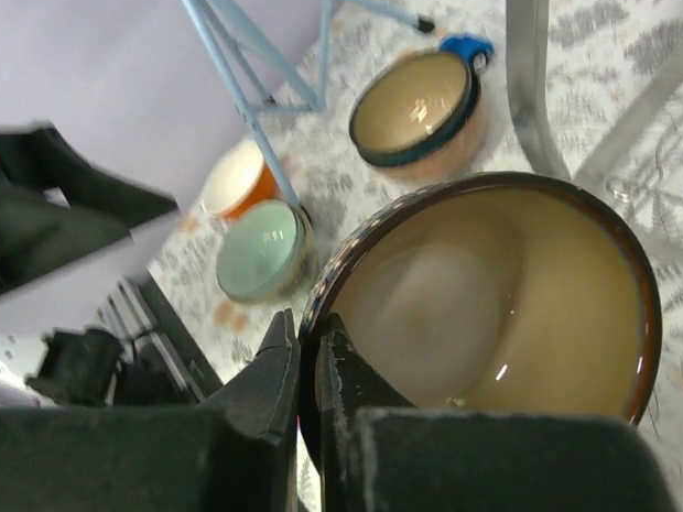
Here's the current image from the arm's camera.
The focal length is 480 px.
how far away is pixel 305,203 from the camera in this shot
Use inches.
23.9 inches.
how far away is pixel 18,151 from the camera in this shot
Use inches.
12.5 inches.
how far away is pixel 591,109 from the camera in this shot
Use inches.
16.8 inches.
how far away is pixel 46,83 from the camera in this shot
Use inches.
25.0 inches.
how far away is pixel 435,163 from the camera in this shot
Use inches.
17.0 inches.
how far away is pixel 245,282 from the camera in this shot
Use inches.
19.9 inches.
